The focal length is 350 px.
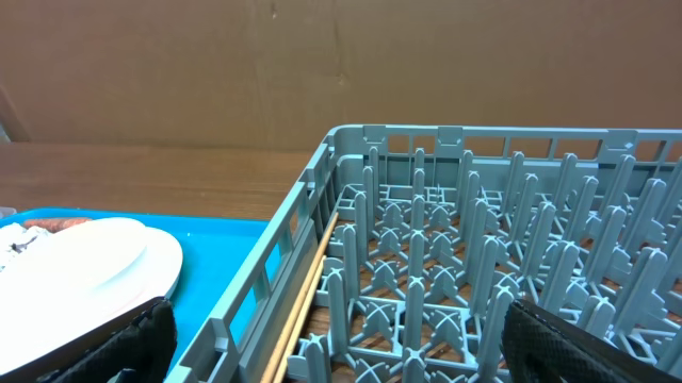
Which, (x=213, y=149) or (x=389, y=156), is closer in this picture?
(x=389, y=156)

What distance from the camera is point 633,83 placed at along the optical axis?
1.588 feet

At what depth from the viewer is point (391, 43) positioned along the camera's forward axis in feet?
1.735

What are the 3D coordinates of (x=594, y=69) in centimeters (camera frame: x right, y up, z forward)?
(36.4, 17.1, 48.6)

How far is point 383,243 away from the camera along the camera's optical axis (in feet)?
1.189

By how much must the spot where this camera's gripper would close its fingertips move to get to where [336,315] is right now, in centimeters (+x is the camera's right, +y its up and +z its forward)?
(-0.1, -5.2, 14.4)

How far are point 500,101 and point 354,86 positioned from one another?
23.1 centimetres

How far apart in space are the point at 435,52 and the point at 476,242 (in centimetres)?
33.2

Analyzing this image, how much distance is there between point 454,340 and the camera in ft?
0.880

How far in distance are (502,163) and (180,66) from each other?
0.564m

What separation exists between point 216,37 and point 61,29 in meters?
0.327

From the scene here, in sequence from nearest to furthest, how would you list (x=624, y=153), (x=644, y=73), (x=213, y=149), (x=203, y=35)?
(x=624, y=153), (x=644, y=73), (x=203, y=35), (x=213, y=149)

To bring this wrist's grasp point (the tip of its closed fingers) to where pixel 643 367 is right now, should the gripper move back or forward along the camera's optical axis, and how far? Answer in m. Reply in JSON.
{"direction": "back", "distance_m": 0.035}

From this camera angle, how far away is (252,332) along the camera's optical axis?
0.743 feet

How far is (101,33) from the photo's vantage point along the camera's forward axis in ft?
2.070

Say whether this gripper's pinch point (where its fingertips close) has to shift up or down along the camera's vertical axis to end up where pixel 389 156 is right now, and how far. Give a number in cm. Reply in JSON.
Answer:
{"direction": "up", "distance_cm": 7.9}

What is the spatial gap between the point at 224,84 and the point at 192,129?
0.416 ft

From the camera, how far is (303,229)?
32.3cm

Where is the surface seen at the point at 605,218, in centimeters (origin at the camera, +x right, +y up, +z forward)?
(22.6, -2.4, 28.9)

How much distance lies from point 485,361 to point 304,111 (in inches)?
19.24

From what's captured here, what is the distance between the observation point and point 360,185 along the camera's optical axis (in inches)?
18.29

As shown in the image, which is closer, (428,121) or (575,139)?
(575,139)

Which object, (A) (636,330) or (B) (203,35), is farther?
(B) (203,35)

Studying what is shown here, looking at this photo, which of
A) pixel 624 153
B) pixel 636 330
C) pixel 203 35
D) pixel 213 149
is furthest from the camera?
pixel 213 149

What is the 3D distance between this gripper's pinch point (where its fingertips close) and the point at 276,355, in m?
0.179

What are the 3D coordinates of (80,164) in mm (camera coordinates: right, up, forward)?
(-498, 50, 663)

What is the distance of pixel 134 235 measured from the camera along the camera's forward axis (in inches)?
13.59
